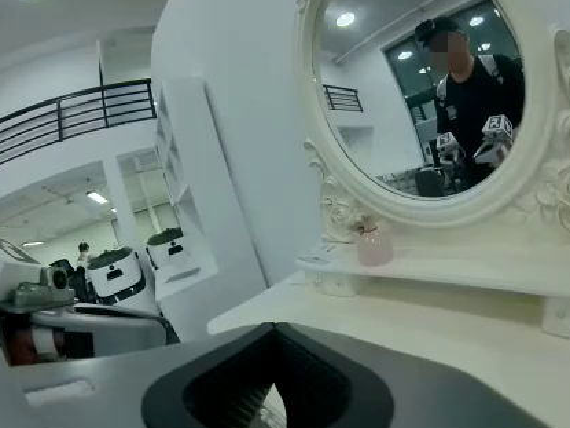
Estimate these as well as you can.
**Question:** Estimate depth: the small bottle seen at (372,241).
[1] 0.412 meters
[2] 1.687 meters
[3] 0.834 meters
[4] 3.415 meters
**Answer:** [1] 0.412 meters

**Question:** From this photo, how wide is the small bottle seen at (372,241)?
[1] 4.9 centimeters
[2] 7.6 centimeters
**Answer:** [2] 7.6 centimeters

